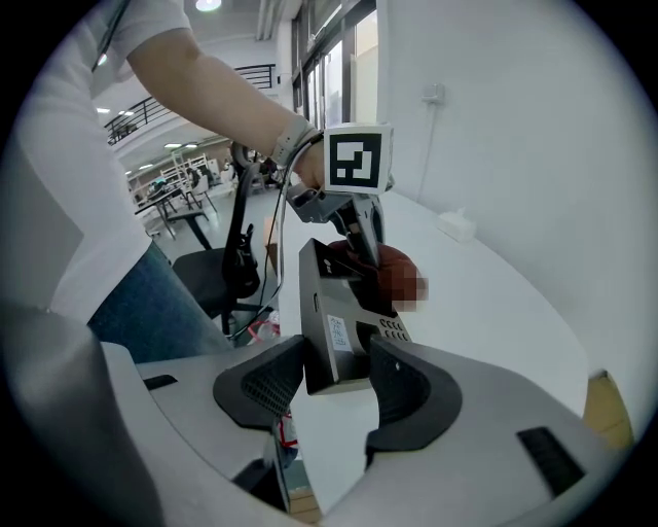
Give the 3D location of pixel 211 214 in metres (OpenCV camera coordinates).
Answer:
(-2.376, -0.890, 2.442)

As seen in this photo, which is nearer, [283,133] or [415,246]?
[283,133]

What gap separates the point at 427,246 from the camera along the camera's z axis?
368 millimetres

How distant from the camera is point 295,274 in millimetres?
286

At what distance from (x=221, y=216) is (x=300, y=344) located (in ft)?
10.292

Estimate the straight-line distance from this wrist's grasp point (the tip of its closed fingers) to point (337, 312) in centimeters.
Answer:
1.9

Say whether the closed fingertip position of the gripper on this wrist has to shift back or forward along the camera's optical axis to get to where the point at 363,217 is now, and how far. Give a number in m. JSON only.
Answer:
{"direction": "forward", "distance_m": 0.074}

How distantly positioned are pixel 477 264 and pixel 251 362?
0.470 m

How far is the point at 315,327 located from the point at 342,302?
0.031 meters

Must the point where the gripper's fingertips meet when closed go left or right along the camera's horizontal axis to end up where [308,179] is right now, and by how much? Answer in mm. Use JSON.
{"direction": "left", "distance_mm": 27}

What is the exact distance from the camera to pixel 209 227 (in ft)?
6.770

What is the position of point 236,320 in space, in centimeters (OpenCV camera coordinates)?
(-66.9, 40.3, 91.4)

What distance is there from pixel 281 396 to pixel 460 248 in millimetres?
487

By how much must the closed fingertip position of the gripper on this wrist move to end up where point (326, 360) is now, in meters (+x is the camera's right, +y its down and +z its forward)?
(0.001, 0.014, -0.012)

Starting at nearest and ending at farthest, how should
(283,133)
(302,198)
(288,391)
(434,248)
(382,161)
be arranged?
(288,391) → (382,161) → (283,133) → (302,198) → (434,248)

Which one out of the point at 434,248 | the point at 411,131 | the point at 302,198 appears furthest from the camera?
the point at 411,131

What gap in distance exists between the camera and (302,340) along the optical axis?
4.22 inches

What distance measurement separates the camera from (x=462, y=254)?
0.339 m

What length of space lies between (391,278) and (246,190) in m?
0.446

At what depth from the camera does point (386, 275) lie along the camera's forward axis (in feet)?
0.718

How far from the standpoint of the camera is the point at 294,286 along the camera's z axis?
26.0 cm

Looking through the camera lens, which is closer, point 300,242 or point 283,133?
point 283,133

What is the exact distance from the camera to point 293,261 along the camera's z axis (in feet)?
1.041

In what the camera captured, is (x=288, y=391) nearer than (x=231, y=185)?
Yes

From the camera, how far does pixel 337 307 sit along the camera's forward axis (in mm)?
120

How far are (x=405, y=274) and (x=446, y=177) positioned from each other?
0.590 m

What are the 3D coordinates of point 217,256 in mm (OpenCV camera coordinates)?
(-676, -25, 765)
